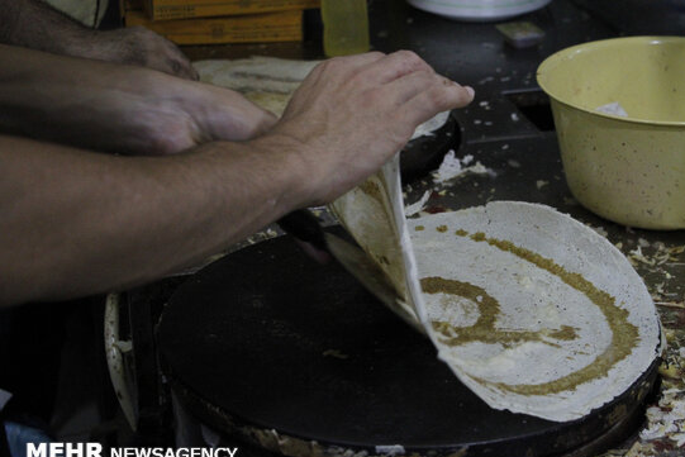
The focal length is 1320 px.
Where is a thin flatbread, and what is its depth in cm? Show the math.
Pixel: (533, 309)
Endpoints: (409, 225), (637, 377)
Apparent size = √((637 − 409)² + (377 − 225)²) = 274 px
Real size ≈ 22.6 cm
Distance from the camera = focal length × real size ÷ apparent size = 1320 × 22.6 ÷ 274 = 108.9 cm
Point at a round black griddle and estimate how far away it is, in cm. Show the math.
Pixel: (341, 374)
Endpoints: (162, 317), (588, 442)
Apparent size = √((588 − 162)² + (442 − 317)²) = 444 px
Real size ≈ 33.6 cm
Distance from the camera = focal length × real size ÷ apparent size = 1320 × 33.6 ÷ 444 = 99.9 cm
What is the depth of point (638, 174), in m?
1.21
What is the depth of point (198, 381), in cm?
99.9
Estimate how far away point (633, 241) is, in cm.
126.2
